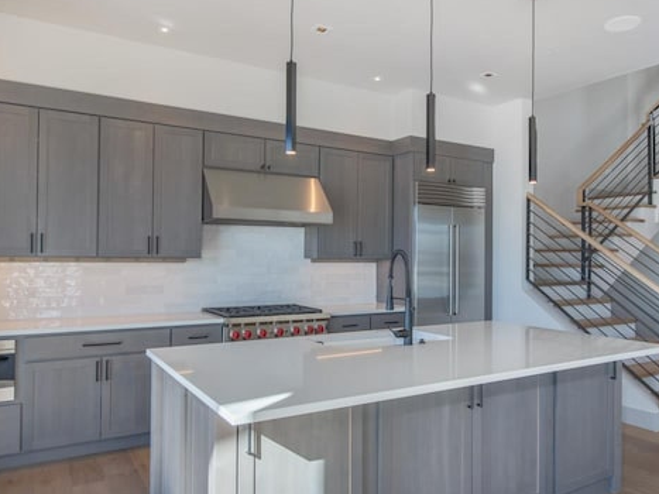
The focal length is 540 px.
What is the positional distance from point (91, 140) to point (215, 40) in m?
1.22

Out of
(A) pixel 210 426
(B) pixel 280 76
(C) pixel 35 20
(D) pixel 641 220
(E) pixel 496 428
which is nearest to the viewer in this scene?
(A) pixel 210 426

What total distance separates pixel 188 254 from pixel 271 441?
112 inches

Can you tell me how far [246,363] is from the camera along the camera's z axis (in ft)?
7.99

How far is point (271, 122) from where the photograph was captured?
197 inches

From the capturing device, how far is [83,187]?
4.24 metres

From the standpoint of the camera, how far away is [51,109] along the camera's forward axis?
4153mm

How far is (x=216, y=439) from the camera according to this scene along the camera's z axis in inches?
76.9

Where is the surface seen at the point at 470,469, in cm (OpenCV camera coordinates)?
(66, 104, 249)

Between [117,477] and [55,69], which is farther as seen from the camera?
[55,69]

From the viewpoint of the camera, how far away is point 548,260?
591cm

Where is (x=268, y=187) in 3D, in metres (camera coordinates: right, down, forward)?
(-0.52, -0.52, 4.81)

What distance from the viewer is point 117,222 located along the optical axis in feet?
14.3

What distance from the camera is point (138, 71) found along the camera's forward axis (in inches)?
180

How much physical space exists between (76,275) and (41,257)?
0.33 meters

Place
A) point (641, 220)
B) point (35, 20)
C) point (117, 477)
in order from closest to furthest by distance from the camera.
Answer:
point (117, 477) < point (35, 20) < point (641, 220)

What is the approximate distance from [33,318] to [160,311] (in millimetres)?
907

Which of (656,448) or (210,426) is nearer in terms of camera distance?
(210,426)

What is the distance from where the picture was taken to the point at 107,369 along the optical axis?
397cm

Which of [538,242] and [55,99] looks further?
[538,242]

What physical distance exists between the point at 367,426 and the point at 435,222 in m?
3.48

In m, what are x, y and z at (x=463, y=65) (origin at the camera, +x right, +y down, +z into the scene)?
(1.18, -1.59, 4.74)

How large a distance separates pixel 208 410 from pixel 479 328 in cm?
202
